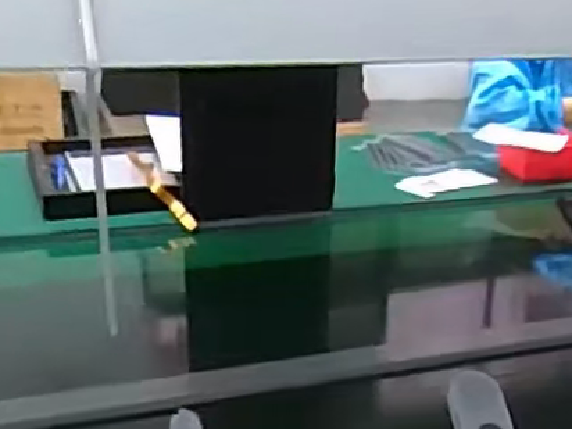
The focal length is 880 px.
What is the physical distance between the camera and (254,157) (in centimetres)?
128.3

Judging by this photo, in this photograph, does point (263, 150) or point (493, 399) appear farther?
point (263, 150)

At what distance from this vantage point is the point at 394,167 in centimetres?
170.6

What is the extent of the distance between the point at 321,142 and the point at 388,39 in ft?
3.162

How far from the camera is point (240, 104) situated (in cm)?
126.2

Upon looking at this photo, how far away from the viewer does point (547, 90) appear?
193.3 centimetres

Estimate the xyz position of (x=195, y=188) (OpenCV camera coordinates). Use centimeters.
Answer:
(-12.6, -3.6, 129.4)

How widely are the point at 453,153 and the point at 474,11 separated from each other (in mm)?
1419

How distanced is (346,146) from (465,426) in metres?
1.040

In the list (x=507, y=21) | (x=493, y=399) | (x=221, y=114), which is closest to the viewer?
(x=507, y=21)

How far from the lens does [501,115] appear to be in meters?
1.939

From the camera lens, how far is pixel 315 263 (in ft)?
4.410

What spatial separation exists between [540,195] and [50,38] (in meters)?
1.395

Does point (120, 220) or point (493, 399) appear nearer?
point (493, 399)

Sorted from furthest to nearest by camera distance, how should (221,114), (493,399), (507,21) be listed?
(221,114)
(493,399)
(507,21)

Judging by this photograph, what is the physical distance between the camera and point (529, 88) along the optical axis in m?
1.928

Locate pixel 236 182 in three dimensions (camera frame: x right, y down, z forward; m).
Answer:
(-0.067, -0.044, 1.288)

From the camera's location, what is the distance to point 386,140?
1.748 metres

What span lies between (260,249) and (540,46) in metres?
0.989

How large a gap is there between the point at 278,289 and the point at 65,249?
0.310 meters

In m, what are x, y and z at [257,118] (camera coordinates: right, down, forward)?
(-0.036, -0.134, 1.268)

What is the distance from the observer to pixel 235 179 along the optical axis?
4.223 ft

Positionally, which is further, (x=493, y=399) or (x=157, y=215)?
(x=157, y=215)
